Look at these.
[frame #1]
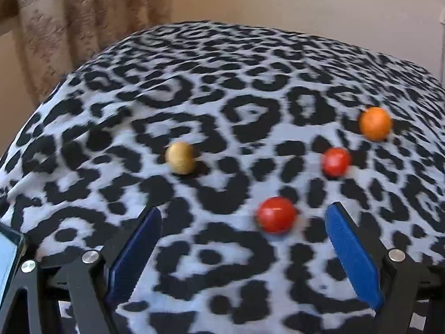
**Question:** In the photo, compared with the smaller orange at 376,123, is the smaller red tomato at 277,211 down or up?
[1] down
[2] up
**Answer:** 1

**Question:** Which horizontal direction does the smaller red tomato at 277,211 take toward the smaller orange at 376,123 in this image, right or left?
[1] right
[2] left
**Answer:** 1

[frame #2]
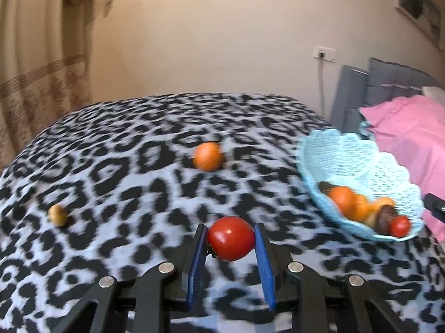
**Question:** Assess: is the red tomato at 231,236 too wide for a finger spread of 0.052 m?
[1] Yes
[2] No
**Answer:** 2

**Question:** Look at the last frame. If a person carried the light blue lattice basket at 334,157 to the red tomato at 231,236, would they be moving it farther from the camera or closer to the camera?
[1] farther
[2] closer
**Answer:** 2

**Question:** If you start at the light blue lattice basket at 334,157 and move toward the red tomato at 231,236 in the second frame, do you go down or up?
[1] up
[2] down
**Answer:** 2

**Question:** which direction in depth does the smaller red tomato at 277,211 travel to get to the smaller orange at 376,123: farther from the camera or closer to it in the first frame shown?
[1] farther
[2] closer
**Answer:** 1

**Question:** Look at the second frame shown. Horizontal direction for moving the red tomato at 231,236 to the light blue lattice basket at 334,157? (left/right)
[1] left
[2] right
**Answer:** 2

